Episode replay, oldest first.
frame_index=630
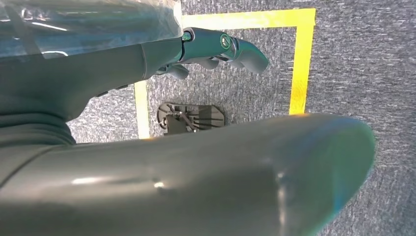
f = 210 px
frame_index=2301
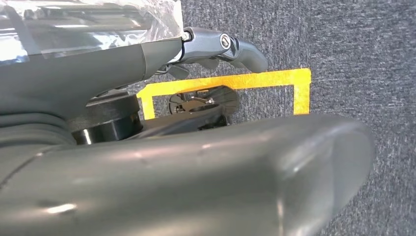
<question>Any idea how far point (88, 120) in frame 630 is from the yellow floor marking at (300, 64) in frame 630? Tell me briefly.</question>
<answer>Around 26.1 inches.</answer>
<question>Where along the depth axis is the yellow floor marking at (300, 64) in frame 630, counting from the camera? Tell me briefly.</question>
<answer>Estimated at 20.3 inches.</answer>
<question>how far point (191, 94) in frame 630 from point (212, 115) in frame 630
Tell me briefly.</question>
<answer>3.3 inches or so.</answer>
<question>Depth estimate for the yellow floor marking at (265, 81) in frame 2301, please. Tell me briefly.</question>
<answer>Approximately 21.4 inches.</answer>
